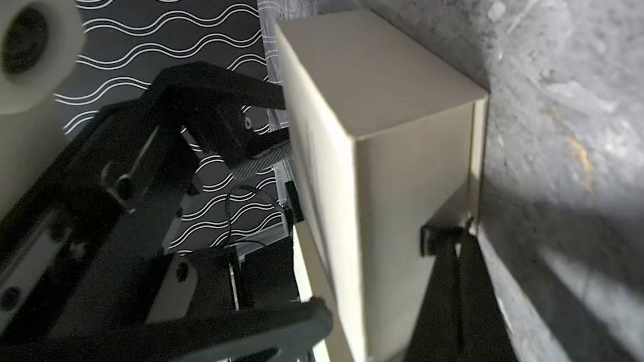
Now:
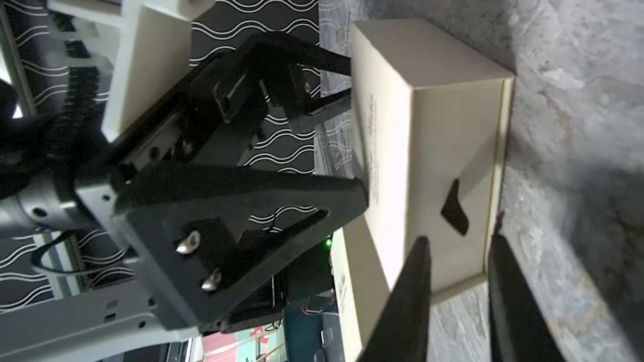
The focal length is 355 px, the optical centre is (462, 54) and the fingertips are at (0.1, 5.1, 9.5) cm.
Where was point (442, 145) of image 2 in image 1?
[402, 193]
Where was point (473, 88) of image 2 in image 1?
[433, 121]
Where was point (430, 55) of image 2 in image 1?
[377, 72]
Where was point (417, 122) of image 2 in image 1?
[365, 178]
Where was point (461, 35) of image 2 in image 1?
[424, 30]
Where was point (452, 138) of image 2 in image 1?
[414, 181]
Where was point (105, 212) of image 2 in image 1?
out of view
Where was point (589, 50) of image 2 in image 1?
[623, 59]
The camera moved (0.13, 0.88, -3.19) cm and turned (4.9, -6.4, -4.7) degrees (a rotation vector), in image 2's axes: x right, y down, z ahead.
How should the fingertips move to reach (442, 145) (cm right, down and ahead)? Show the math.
Same point in image 1: (402, 193)
Lens distortion: small
Corrected for the turn = (402, 193) rotated by (-4.9, 6.4, 4.7) degrees = (428, 223)
Parallax in y = 223 - 145 = 78 px
Pixels from centre = 223 - 54 = 169 px
Depth = (focal length * move down - pixels from centre * move ahead) / parallax = (355 * 0.88 - 169 * (-3.19)) / 78 = (312.4 - (-539.11)) / 78 = 851.51 / 78 = 10.9 cm
Right of the camera ≈ -0.6 cm
Down from the camera ≈ 2.6 cm
From the fingertips = (right, down, depth) - fingertips = (-0.6, 2.6, 10.9) - (0.1, 5.1, 9.5) = (-0.7, -2.5, 1.4) cm
If I closed now, would that point be between the fingertips? no
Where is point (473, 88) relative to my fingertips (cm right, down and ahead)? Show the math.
Same point in image 1: (433, 121)
Lens distortion: small
Corrected for the turn = (433, 121) rotated by (-4.9, 6.4, 4.7) degrees = (466, 152)
Parallax in y = 152 - 88 = 64 px
Pixels from centre = 152 - 54 = 98 px
Depth = (focal length * move down - pixels from centre * move ahead) / parallax = (355 * 0.88 - 98 * (-3.19)) / 64 = (312.4 - (-312.62)) / 64 = 625.02 / 64 = 9.8 cm
Right of the camera = (x - centre x) * depth / focal length = (473 - 462) * 9.8 / 355 = 0.3 cm
Down from the camera = (y - centre y) * depth / focal length = (88 - 54) * 9.8 / 355 = 0.9 cm
From the fingertips = (right, down, depth) - fingertips = (0.3, 0.9, 9.8) - (0.1, 5.1, 9.5) = (0.2, -4.2, 0.3) cm
If I closed now, would that point be between the fingertips? no
